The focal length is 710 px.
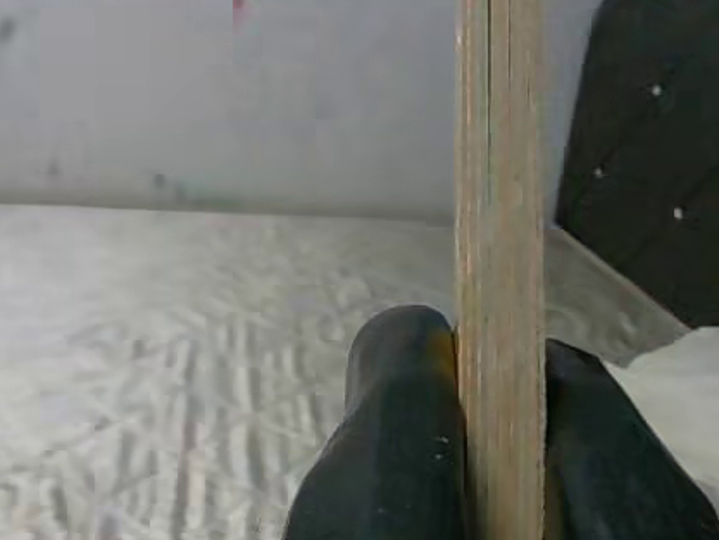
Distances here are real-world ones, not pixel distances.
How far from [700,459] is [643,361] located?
0.18 metres

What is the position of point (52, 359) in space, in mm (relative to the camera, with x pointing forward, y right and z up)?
(878, -367, -109)

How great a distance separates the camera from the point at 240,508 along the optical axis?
660 millimetres

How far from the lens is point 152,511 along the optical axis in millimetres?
650

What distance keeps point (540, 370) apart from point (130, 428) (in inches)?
29.94

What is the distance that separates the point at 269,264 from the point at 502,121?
1.14 metres

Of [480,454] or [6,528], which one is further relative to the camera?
[6,528]

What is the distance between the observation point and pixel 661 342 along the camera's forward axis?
3.440 ft

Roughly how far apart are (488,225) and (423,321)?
0.02 m

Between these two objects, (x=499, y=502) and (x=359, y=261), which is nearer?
(x=499, y=502)

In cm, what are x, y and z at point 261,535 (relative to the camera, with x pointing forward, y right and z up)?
(62.8, -8.8, -23.8)

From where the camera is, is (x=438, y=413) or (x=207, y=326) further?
(x=207, y=326)

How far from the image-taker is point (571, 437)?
6.5 cm

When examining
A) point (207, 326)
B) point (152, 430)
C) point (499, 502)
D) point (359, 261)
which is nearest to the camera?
point (499, 502)

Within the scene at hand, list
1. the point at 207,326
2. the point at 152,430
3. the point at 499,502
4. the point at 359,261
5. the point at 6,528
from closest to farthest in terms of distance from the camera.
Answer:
the point at 499,502, the point at 6,528, the point at 152,430, the point at 207,326, the point at 359,261

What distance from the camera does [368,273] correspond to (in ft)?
3.96

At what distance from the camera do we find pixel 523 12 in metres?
0.08

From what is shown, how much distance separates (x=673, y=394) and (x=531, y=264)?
0.76 meters

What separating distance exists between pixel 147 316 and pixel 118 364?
0.13m

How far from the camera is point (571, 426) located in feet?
0.22

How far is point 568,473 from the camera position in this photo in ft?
0.20

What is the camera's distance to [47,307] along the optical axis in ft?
3.27

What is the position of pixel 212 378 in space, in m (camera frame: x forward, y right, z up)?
(0.862, -0.176, -0.132)
